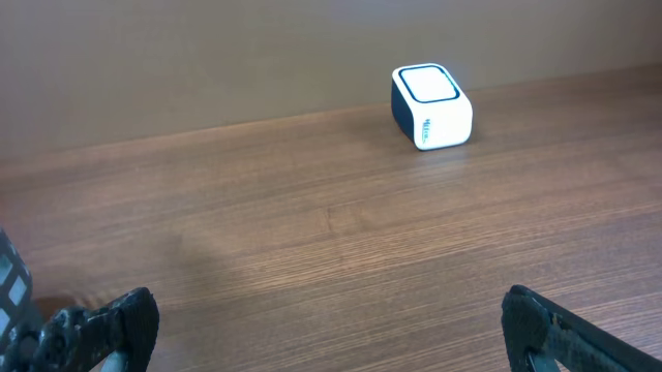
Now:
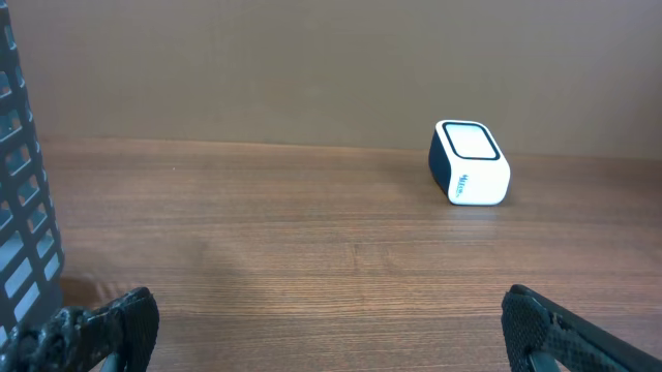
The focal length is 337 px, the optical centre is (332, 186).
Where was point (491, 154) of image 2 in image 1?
[451, 93]
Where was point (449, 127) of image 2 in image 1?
[405, 73]
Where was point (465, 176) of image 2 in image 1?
[428, 120]
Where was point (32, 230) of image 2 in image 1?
out of view
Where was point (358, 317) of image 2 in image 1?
[338, 277]
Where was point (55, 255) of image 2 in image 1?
[18, 279]
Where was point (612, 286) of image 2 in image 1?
[579, 200]
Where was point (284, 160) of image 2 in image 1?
[248, 139]
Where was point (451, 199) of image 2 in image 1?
[418, 146]
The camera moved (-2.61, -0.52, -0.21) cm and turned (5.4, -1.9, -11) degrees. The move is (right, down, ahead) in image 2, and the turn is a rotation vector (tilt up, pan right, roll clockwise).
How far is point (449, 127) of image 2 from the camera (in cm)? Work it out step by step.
In image 1: (405, 73)
Lens distortion: small
Corrected for the turn = (405, 73) rotated by (-5.4, 1.9, 11) degrees = (432, 123)
Disparity in x = 432 − 449 = -17 px
Pixels from centre = 432 − 332 = 100 px
Depth = (focal length × move right − pixels from centre × move ahead) ÷ disparity = (337 × (-2.61) − 100 × (-0.21)) ÷ (-17) = (-879.57 − (-21)) ÷ (-17) = -858.57 ÷ (-17) = 50.5 cm
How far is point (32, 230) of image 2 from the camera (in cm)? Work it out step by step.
In image 1: out of view, so can't triangulate
Estimated depth ≈ 23.1 cm
